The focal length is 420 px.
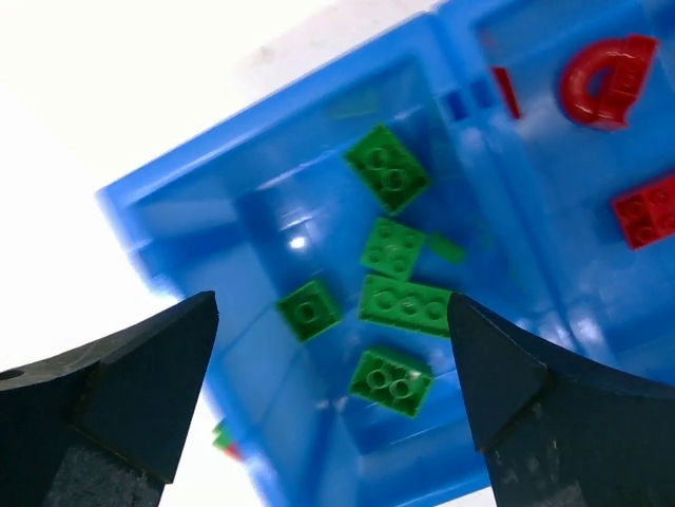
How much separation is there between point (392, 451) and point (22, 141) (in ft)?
1.117

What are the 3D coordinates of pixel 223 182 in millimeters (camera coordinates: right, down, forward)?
(-65, -36, 216)

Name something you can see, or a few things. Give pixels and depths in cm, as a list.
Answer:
- red brick [645,216]: 24.1 cm

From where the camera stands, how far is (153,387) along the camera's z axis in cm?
10.2

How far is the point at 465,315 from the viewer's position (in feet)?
0.420

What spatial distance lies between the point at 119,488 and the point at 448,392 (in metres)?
0.235

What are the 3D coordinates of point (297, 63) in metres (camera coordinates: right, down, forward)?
(-0.032, -0.120, 0.266)

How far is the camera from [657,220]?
240 millimetres

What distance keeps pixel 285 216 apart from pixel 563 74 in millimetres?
192

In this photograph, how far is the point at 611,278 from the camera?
10.42 inches

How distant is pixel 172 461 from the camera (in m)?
0.113

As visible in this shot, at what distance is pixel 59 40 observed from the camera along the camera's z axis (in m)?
0.278

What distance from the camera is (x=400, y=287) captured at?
0.874 feet

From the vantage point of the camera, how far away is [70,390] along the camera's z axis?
0.072 metres

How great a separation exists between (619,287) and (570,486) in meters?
0.238

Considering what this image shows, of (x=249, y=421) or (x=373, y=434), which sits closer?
(x=249, y=421)

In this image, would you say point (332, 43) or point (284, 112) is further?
point (332, 43)

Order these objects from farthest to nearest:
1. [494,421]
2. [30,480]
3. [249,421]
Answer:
[249,421] → [494,421] → [30,480]
